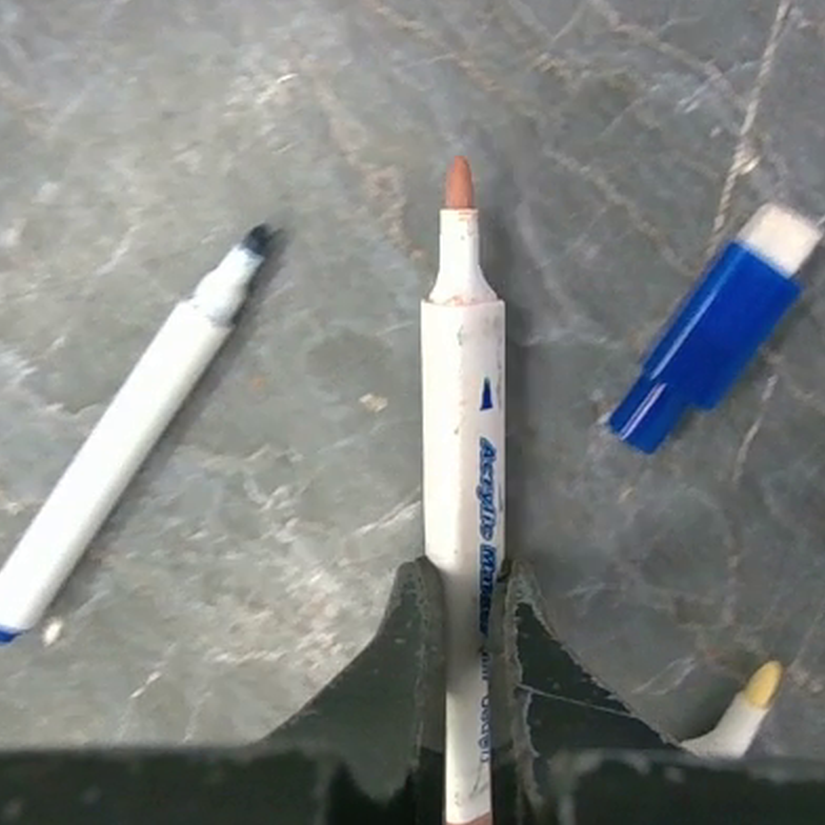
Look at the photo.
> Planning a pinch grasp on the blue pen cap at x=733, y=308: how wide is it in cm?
1.2
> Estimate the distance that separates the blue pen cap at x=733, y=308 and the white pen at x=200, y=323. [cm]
8.1
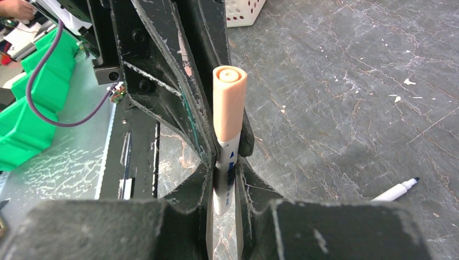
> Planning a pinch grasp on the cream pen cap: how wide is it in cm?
1.1
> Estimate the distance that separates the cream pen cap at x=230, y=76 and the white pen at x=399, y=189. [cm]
21.4
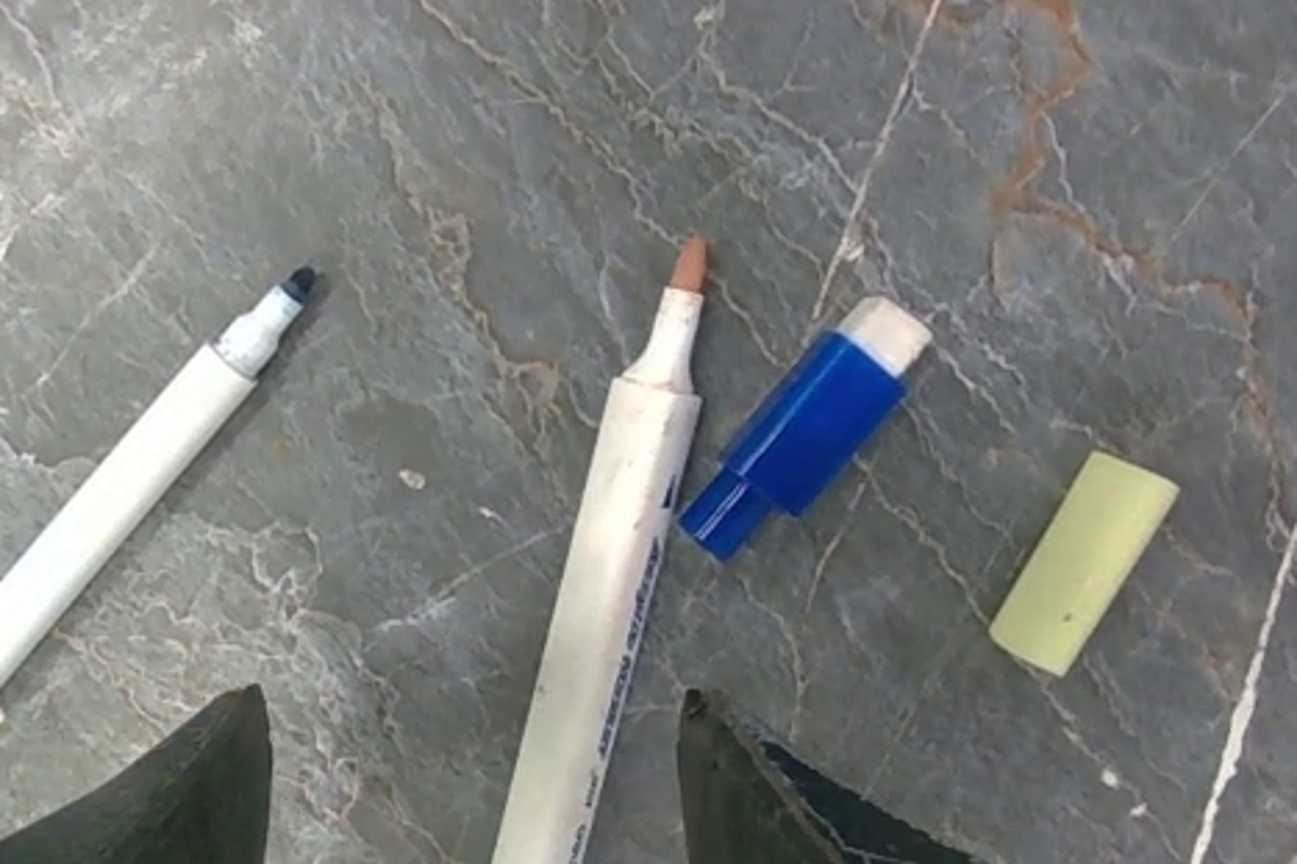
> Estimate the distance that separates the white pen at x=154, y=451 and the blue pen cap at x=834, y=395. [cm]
9.2
